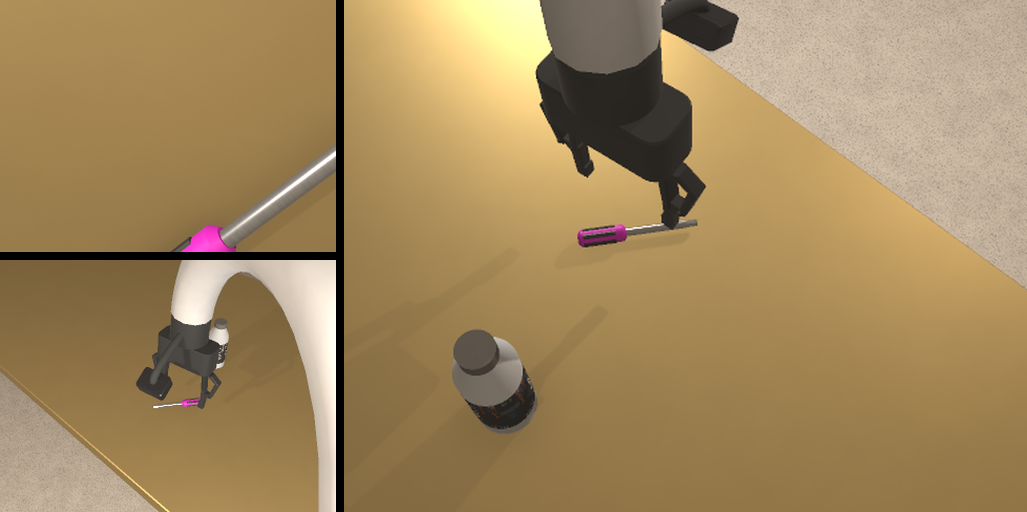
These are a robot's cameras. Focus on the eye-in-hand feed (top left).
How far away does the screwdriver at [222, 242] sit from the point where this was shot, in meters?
0.178 meters
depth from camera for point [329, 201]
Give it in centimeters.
18.2 centimeters
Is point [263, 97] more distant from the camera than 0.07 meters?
yes
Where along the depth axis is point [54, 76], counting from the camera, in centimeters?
16.9 centimeters
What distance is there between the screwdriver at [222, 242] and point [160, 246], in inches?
1.1 inches
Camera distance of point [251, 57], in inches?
6.3 inches
